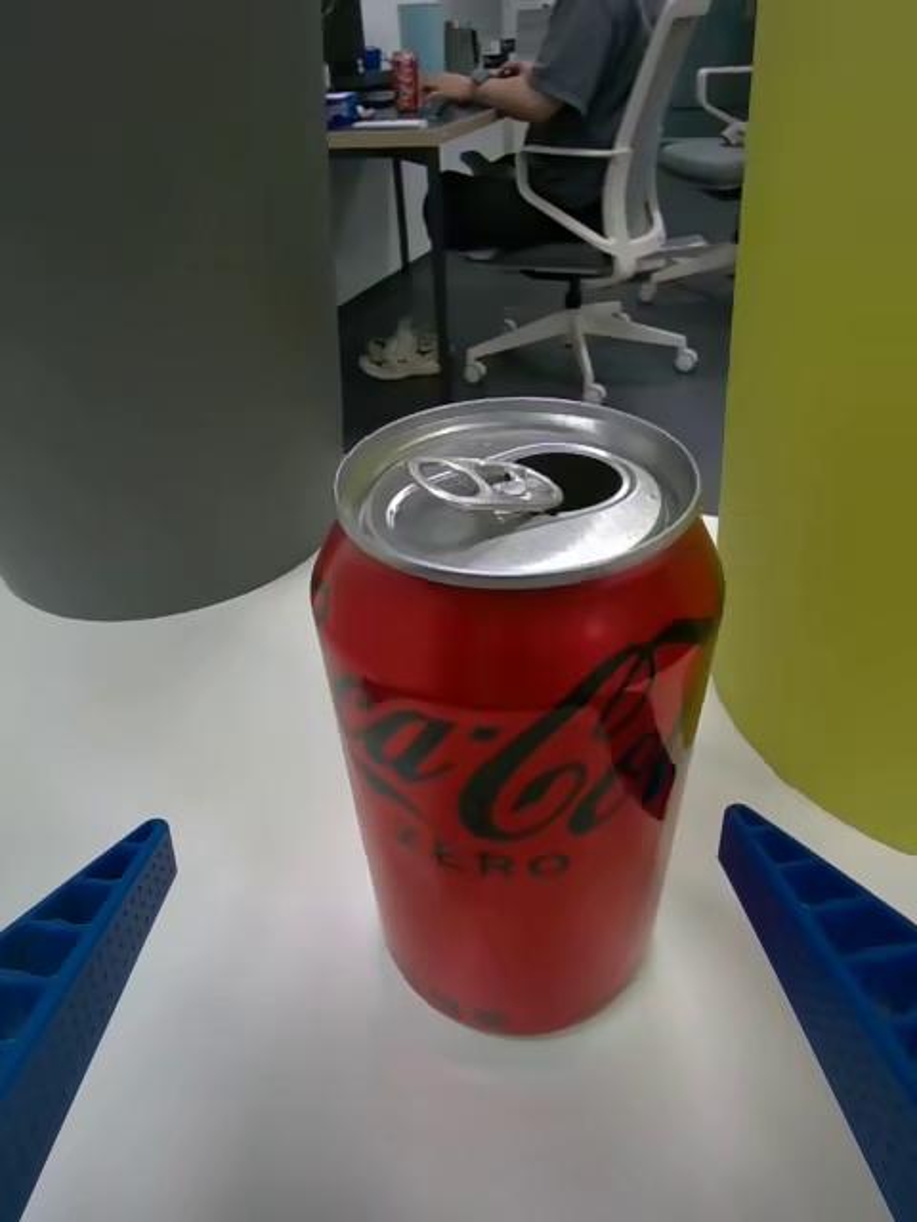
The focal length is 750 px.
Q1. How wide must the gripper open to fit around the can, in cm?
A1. about 5.9 centimetres

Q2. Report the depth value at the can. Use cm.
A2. about 9.9 centimetres

